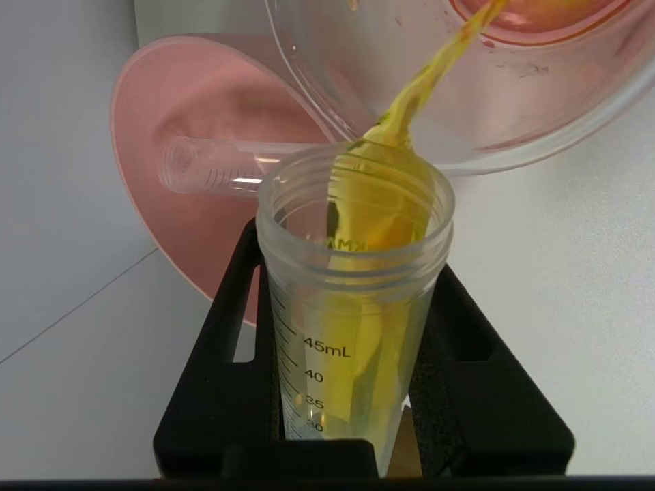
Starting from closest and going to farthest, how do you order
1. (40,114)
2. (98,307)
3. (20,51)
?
(20,51) < (40,114) < (98,307)

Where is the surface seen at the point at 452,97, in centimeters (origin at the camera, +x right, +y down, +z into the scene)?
(5.6, -6.6, 20.0)

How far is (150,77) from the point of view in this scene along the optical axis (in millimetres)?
190

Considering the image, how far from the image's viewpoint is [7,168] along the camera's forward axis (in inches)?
9.44

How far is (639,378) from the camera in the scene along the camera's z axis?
0.231 meters

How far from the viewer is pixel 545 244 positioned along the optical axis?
0.216 m

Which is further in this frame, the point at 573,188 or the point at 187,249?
the point at 187,249

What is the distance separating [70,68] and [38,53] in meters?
0.021

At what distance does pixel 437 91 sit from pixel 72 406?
427 mm

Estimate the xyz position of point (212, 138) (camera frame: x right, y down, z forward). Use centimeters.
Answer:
(-6.6, -6.2, 24.9)

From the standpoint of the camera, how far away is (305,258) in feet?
0.265

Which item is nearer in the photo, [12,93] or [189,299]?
[12,93]

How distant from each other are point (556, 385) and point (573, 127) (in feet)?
0.508

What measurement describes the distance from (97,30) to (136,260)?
20.3 centimetres

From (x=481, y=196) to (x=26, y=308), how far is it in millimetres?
312

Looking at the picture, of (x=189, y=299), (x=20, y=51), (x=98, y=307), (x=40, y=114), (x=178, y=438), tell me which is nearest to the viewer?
(x=178, y=438)

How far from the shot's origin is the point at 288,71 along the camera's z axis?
147 mm

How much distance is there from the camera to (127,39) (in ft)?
0.879

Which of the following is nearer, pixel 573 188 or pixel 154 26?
pixel 573 188

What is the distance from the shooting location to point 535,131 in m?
0.189

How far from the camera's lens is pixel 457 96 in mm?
199

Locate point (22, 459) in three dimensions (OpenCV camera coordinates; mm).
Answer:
(-279, 197, 382)

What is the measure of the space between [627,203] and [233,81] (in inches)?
7.35
